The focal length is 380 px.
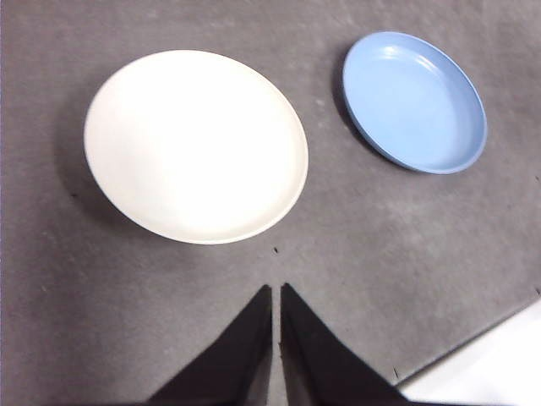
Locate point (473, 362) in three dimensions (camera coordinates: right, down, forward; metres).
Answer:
(0.198, 0.160, 0.388)

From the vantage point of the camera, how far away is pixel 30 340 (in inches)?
11.03

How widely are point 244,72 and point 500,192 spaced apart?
13.87 inches

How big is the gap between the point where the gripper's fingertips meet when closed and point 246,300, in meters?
0.226

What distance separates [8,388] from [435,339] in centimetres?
36.5

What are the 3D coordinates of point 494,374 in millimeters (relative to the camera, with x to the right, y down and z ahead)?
(220, 173, 390)

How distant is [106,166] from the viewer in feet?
1.073

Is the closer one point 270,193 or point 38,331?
point 38,331

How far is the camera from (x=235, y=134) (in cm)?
39.9

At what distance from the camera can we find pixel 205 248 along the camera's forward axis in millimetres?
346

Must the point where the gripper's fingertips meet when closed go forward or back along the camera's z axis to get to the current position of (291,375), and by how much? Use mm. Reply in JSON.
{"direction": "back", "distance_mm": 22}

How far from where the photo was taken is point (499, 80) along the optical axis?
0.575m

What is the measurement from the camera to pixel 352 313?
1.204 ft

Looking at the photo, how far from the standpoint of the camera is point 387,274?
1.295 feet

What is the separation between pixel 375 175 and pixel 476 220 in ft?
0.451

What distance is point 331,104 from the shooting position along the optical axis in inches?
17.91

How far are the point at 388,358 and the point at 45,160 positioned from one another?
354 mm

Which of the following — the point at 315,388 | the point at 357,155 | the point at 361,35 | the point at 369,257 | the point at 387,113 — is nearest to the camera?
the point at 315,388

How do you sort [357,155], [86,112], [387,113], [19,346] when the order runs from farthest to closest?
1. [387,113]
2. [357,155]
3. [86,112]
4. [19,346]

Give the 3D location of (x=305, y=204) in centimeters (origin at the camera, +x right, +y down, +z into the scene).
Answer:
(3.0, 0.1, 39.6)

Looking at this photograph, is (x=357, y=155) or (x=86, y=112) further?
(x=357, y=155)

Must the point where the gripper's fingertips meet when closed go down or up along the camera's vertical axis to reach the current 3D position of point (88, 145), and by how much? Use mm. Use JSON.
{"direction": "up", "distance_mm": 78}

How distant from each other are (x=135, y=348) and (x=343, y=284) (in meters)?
0.193

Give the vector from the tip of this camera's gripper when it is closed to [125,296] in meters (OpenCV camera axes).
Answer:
(-0.123, 0.045, 0.187)

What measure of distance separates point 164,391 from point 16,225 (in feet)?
0.979

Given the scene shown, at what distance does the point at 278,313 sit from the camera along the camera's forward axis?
13.51 inches
